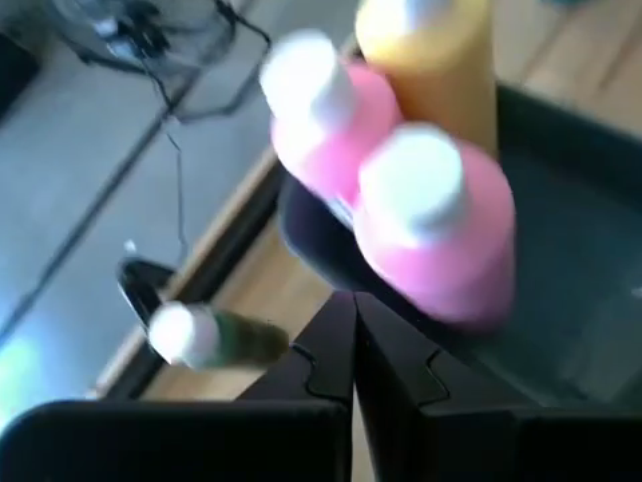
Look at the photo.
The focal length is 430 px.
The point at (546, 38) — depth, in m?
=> The camera is separated from the point at (546, 38) by 0.28m.
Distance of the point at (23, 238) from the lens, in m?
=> Measured from the camera, the point at (23, 238) is 1.82m away.
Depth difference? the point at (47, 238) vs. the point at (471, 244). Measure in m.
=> Measured from the camera, the point at (47, 238) sits behind the point at (471, 244) by 1.64m.
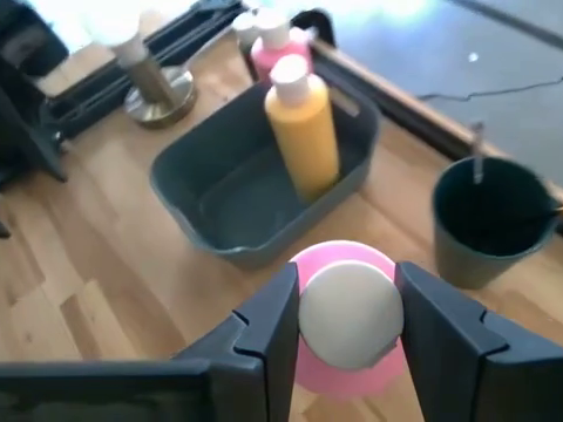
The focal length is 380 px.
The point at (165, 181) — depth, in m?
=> The camera is separated from the point at (165, 181) by 0.38m.
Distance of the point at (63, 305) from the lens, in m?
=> Measured from the camera, the point at (63, 305) is 0.42m away.
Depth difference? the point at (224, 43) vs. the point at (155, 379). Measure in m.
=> Measured from the camera, the point at (224, 43) sits behind the point at (155, 379) by 0.53m.
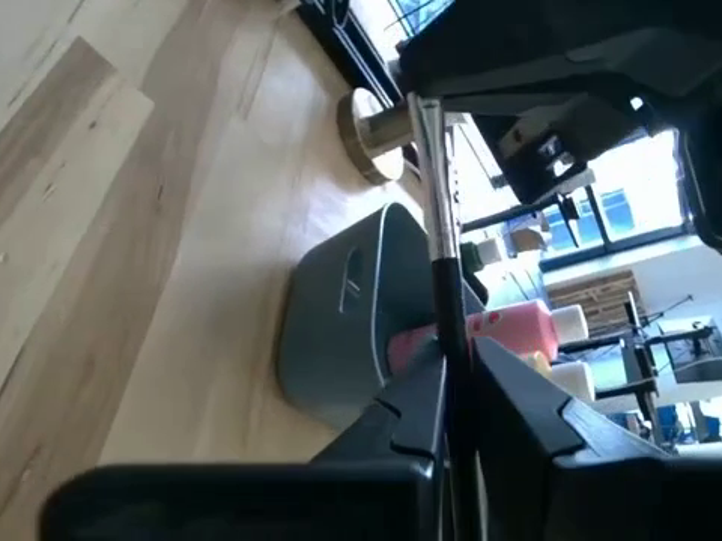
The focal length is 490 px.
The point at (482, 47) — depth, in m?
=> The camera is separated from the point at (482, 47) by 0.11m.
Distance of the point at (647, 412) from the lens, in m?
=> Measured from the camera, the point at (647, 412) is 2.97m away.
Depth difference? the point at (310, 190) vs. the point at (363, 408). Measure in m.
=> Measured from the camera, the point at (310, 190) sits behind the point at (363, 408) by 0.12m.
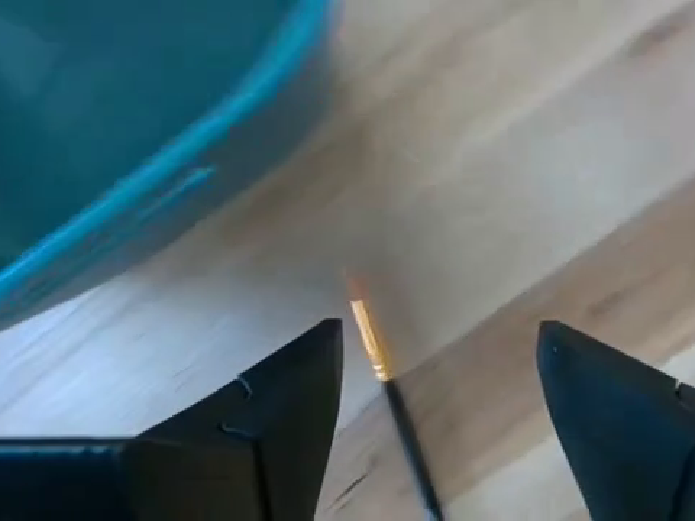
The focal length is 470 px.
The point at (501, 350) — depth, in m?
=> The camera is separated from the point at (501, 350) by 0.14m.
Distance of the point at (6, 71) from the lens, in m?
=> Measured from the camera, the point at (6, 71) is 0.15m away.
